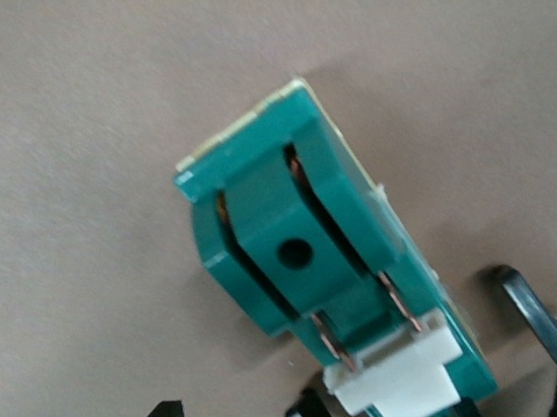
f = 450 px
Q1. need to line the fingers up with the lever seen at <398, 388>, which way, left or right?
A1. Easy: right.

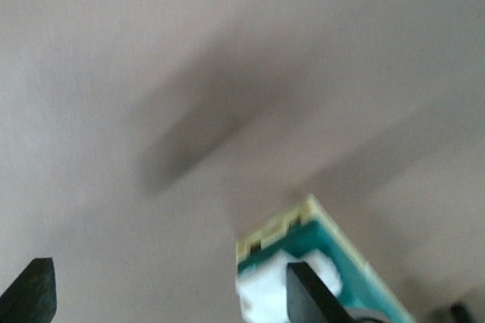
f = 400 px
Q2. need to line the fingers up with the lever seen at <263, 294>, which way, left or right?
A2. Easy: right.

